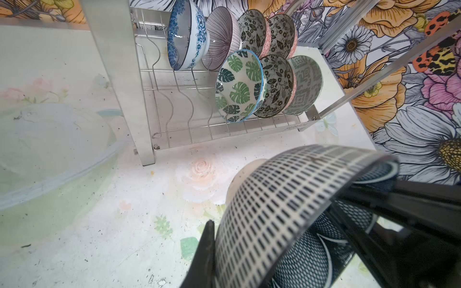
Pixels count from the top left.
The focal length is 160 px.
jaws-to-blue floral bowl near (191, 36) translation	left by 5.1cm; up by 10.9cm; forward by 24.5cm
